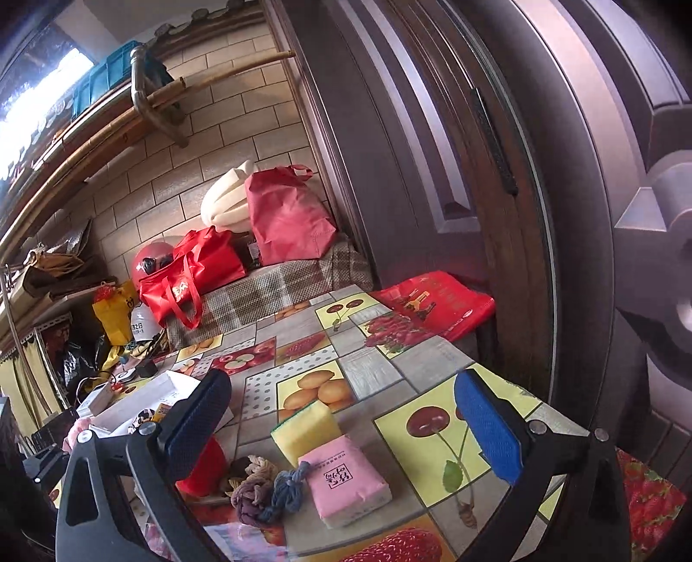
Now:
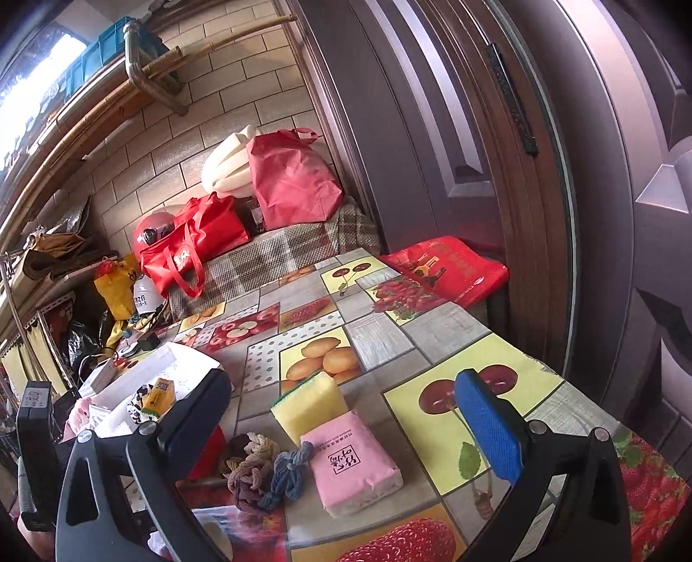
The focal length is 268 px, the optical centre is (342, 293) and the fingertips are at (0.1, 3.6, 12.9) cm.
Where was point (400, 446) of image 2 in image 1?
[389, 465]
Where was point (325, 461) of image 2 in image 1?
[320, 478]
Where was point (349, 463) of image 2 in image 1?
[342, 479]
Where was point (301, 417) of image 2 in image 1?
[298, 441]
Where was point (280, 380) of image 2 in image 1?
[278, 409]
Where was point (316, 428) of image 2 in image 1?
[313, 450]
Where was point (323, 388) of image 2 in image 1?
[318, 415]
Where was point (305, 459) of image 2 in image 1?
[303, 476]
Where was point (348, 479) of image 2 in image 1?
[342, 492]
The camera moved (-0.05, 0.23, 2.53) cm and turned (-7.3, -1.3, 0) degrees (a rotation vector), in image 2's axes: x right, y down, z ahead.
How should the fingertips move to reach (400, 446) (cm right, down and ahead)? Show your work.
Match in image 1: (389, 465)
Lens distortion: too large to triangulate
Depth ≈ 17.1 cm
Right of the camera ≈ 4.3 cm
Down from the camera ≈ 11.3 cm
From the fingertips = (right, down, depth) - fingertips = (4.3, 11.3, 17.1) - (0.1, 3.6, 12.9) = (4.2, 7.7, 4.2) cm
Between the fingers? no
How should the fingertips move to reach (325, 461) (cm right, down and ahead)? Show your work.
Match in image 1: (320, 478)
Lens distortion: too large to triangulate
Depth ≈ 14.9 cm
Right of the camera ≈ -1.2 cm
Down from the camera ≈ 10.9 cm
From the fingertips = (right, down, depth) - fingertips = (-1.2, 10.9, 14.9) - (0.1, 3.6, 12.9) = (-1.3, 7.3, 2.0) cm
Between the fingers? no
